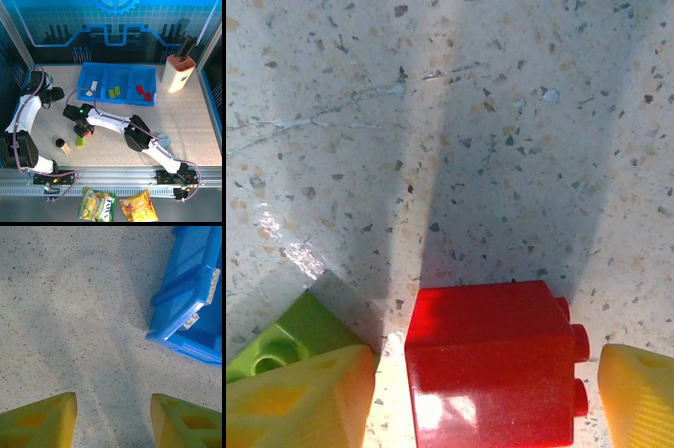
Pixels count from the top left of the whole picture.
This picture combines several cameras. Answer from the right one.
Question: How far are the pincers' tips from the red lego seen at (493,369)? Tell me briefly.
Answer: My estimate: 1.1 centimetres.

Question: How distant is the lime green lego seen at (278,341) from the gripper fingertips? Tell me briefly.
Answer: About 5.3 centimetres.

